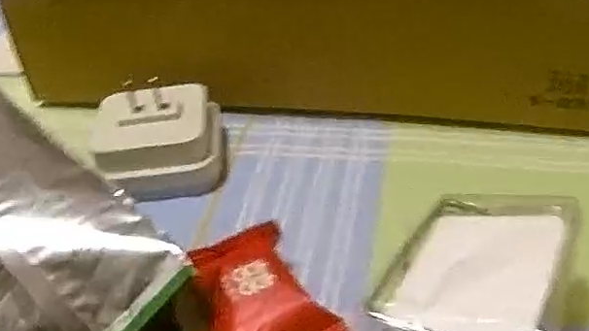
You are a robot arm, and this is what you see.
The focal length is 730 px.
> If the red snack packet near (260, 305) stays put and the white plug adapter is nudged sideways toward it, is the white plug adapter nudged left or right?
Right
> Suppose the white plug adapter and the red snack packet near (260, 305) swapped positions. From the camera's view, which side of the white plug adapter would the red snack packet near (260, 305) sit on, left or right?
Left
